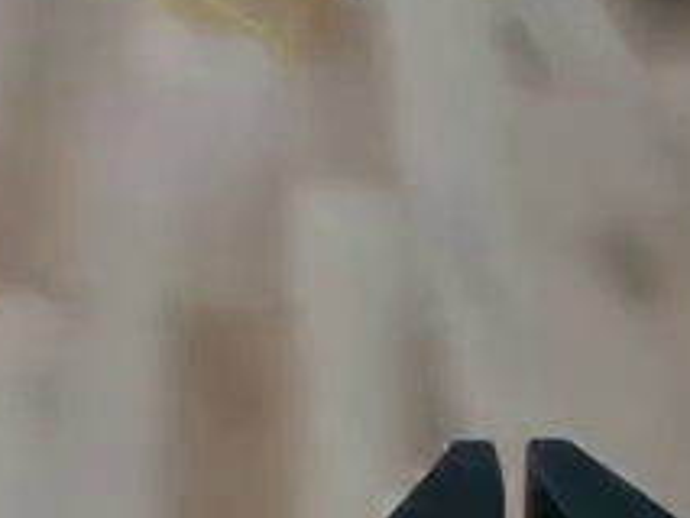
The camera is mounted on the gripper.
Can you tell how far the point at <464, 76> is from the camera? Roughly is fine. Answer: 16 in.
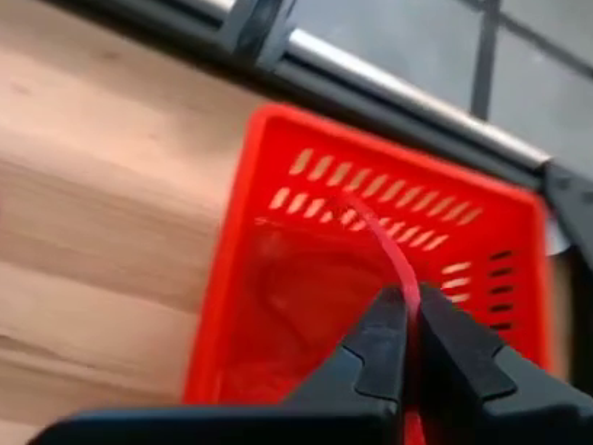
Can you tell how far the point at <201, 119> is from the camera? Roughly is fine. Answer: 8 in.
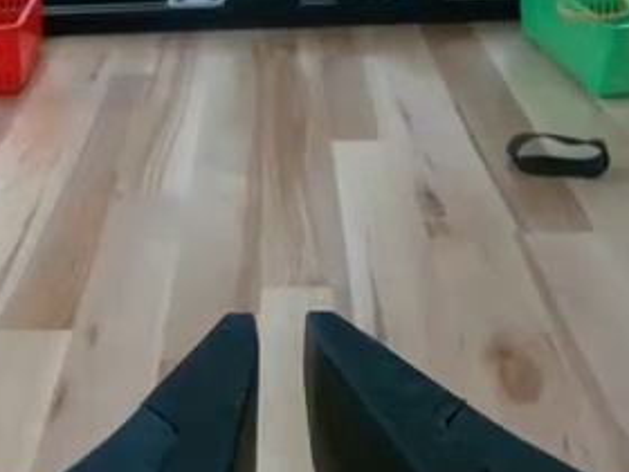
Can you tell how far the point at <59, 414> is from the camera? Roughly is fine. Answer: 11 in.
